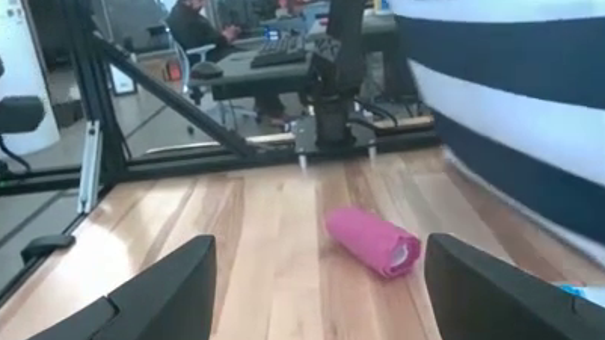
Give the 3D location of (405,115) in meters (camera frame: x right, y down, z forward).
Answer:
(0.177, -0.094, 0.865)

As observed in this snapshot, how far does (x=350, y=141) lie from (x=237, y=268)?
338 millimetres

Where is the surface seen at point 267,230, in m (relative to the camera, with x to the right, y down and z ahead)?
(-0.041, 0.070, 0.571)

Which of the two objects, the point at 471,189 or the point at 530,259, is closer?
the point at 530,259

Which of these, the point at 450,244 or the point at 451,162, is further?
the point at 451,162

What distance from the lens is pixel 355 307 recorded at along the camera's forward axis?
41.9 centimetres

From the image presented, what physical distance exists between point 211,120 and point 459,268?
27.63 inches

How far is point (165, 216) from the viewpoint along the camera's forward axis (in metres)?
0.64

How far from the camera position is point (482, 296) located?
8.4 cm

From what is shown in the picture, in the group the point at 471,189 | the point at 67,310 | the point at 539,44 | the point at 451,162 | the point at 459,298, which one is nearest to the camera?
the point at 459,298

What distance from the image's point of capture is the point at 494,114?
0.47 meters

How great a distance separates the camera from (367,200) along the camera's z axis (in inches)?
24.28

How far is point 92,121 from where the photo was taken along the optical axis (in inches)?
29.72

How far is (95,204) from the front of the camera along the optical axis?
0.71 metres

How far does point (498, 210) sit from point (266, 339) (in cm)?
30.4

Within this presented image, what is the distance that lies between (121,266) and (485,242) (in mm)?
380

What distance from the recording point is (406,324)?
15.40 inches

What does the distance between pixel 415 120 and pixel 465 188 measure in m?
0.25

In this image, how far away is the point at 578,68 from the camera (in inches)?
13.52

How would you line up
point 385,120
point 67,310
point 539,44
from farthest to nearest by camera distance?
point 385,120 > point 67,310 > point 539,44

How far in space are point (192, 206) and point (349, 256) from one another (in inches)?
10.16

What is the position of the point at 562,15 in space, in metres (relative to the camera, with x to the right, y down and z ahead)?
(0.172, -0.103, 0.334)

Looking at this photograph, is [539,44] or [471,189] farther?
[471,189]
